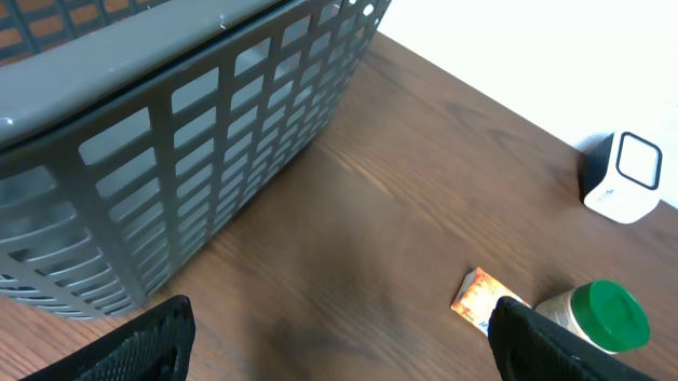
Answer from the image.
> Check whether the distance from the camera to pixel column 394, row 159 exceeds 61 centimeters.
No
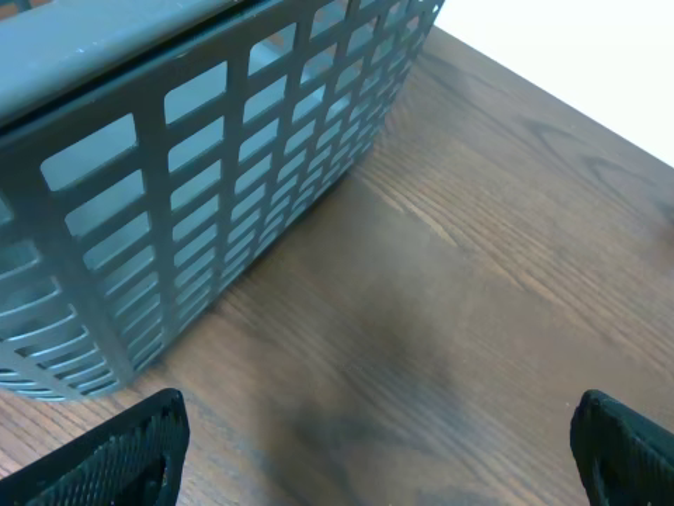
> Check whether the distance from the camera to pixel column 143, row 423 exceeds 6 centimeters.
Yes
